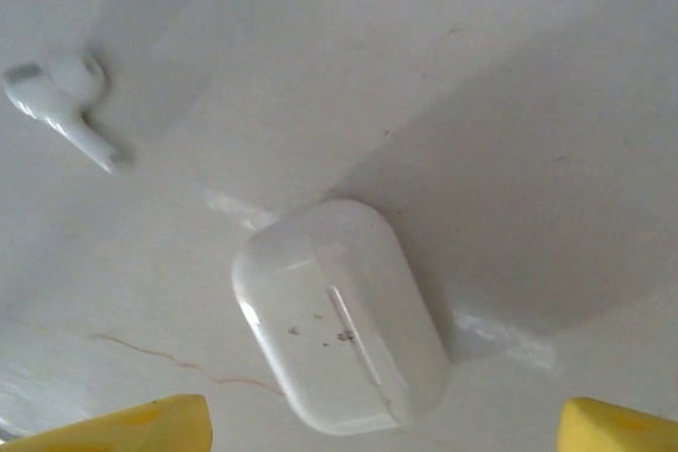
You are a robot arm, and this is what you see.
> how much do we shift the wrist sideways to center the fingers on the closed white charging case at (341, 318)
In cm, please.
1.0 to the left
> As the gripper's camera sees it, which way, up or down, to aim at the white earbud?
up
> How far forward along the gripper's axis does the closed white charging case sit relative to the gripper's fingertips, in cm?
2.3
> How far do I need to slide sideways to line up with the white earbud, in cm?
8.4 to the left
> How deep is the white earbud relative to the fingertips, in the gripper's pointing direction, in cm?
5.3
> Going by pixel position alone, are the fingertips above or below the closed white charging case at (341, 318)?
below
